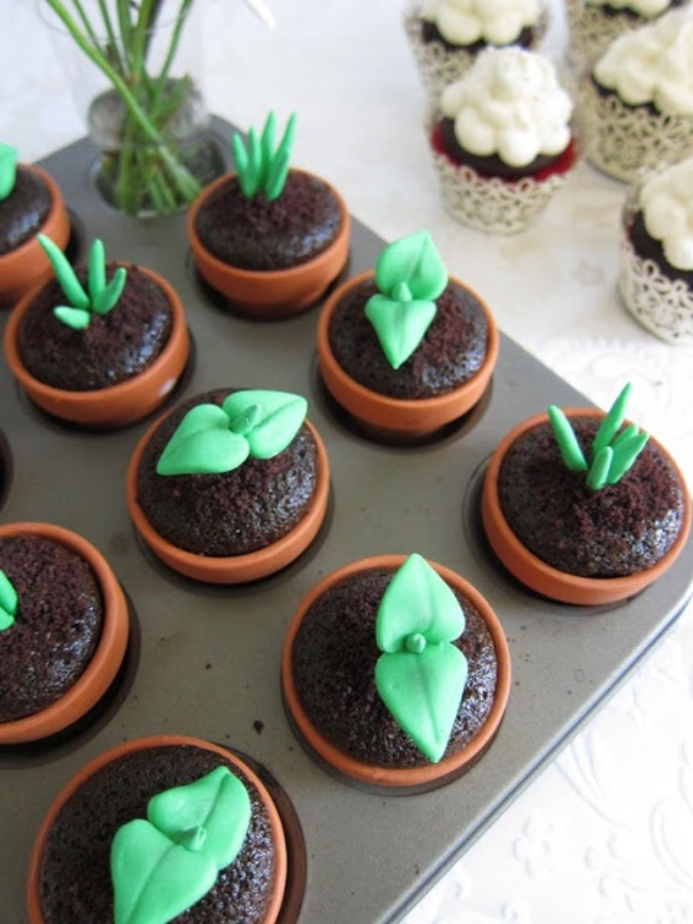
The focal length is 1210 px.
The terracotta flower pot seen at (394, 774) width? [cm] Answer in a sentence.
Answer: The physical width of the terracotta flower pot seen at (394, 774) comes out to 6.9 centimetres.
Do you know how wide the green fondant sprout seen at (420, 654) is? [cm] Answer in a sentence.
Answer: The width of the green fondant sprout seen at (420, 654) is 2.4 centimetres.
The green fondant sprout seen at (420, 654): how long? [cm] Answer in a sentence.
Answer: In the real world, the longest dimension of the green fondant sprout seen at (420, 654) is about 6.1 centimetres.
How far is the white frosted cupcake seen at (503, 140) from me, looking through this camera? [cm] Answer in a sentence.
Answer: From where the picture was taken, the white frosted cupcake seen at (503, 140) is about 49.7 centimetres away.
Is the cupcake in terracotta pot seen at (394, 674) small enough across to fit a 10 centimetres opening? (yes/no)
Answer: Yes.
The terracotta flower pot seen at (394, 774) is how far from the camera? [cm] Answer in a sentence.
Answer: The terracotta flower pot seen at (394, 774) lies at roughly 37.0 centimetres from the camera.
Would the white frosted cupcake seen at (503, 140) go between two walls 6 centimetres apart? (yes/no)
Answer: No.
